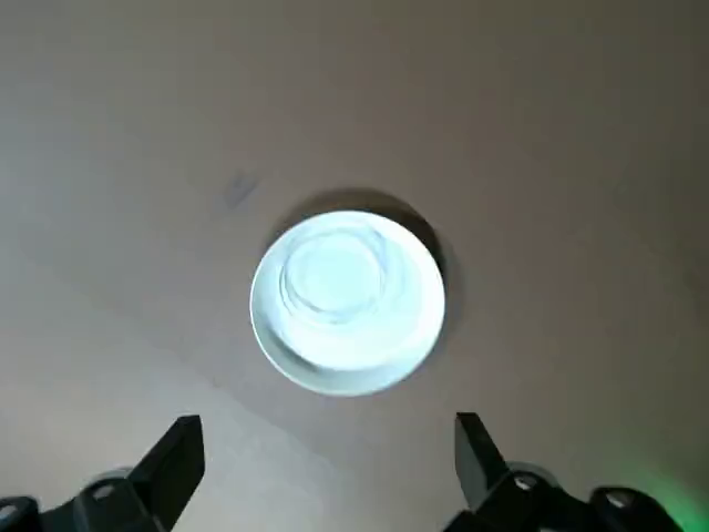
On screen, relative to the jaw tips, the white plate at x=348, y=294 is higher.
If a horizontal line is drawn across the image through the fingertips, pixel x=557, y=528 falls below it.
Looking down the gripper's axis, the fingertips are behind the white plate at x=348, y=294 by 275 millimeters.
